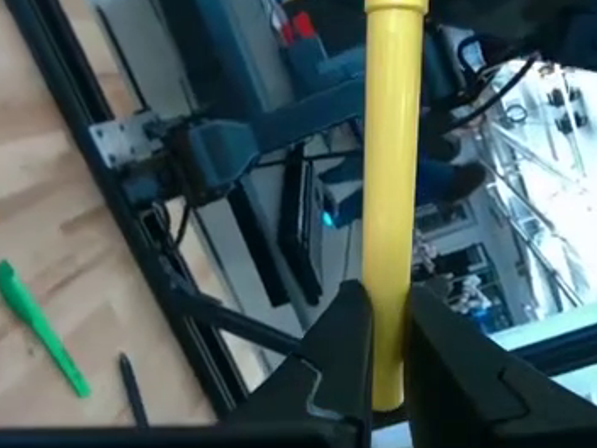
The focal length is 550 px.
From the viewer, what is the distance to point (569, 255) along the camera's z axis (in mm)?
4534

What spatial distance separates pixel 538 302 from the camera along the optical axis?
15.215ft

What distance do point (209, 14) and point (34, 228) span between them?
1.756 ft

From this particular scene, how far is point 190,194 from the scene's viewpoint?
0.62 m

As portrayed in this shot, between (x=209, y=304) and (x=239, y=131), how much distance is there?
0.21 m

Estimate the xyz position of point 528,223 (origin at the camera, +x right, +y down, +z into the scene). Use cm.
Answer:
(198.9, -0.7, 461.8)

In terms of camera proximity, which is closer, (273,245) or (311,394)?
(311,394)

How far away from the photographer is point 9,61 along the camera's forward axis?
558 millimetres

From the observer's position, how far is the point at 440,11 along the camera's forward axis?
0.505 ft

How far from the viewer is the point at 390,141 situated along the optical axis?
0.312 feet

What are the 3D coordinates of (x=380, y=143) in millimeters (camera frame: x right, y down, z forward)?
(15, -14, 96)

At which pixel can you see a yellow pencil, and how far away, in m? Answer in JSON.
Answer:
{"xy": [396, 158], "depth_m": 0.096}

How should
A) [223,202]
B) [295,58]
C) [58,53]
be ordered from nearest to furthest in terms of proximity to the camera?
[58,53]
[223,202]
[295,58]

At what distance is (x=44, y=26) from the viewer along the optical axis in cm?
61.1

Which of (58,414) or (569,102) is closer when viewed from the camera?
(58,414)

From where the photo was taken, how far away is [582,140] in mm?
4387

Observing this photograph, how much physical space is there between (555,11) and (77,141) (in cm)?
56.5

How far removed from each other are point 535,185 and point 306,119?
14.697 ft
